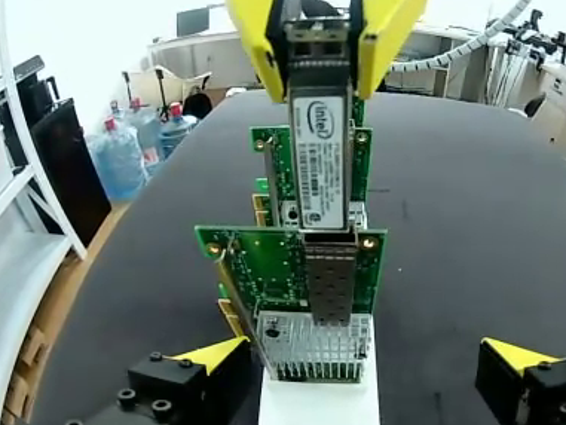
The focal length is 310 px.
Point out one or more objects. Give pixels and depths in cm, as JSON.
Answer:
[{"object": "silver optical module", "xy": [321, 153], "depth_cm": 7.2}, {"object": "stand", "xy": [321, 407], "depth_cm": 17.8}]

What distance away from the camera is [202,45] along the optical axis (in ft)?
9.42

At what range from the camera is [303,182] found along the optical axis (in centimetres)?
7.7

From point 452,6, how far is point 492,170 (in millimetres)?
2680

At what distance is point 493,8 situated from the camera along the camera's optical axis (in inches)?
74.32

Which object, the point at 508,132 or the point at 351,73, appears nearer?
the point at 351,73

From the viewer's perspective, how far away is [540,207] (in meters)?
0.31

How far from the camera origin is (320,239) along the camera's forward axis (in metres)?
0.09

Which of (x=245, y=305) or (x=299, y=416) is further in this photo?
(x=299, y=416)

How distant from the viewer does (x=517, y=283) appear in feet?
0.75

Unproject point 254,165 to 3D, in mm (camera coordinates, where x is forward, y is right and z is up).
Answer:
(426, -40, 63)

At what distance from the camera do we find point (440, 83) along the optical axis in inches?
94.34

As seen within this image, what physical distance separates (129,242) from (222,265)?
27.7cm

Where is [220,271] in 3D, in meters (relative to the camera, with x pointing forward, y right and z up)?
(0.108, -0.023, -0.020)

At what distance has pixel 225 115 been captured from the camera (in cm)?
58.8

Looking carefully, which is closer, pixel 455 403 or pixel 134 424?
pixel 134 424

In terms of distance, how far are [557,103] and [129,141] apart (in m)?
2.53

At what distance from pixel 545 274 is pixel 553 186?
0.670 ft
